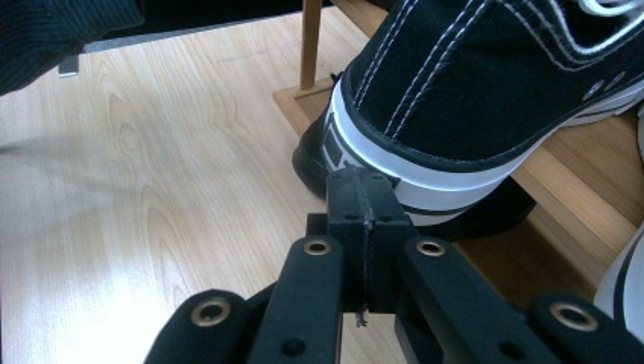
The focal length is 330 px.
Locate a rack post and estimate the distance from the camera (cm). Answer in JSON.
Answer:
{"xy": [310, 46], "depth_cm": 38.5}

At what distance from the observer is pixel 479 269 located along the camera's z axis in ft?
1.06

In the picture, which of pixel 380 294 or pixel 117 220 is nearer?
pixel 380 294

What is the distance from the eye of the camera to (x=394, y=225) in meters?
0.08

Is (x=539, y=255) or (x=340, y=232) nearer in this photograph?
(x=340, y=232)

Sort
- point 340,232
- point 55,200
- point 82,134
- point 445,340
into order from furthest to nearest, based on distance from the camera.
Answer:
point 82,134 → point 55,200 → point 340,232 → point 445,340

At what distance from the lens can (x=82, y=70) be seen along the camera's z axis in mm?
429

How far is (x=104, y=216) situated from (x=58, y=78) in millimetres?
229

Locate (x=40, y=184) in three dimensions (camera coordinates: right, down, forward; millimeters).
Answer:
(-283, 3, 330)

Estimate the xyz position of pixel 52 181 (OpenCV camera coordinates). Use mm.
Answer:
(-274, 0, 334)

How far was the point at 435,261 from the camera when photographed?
68 mm

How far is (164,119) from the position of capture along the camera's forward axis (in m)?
0.40

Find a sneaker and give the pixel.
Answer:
(456, 97)

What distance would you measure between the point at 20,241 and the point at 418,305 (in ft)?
1.22

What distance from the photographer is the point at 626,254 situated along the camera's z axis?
12.7 centimetres

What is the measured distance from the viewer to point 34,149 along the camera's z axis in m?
0.35

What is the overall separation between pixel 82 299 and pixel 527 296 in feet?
1.31

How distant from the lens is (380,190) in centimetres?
9.6

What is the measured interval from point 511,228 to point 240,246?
281 mm
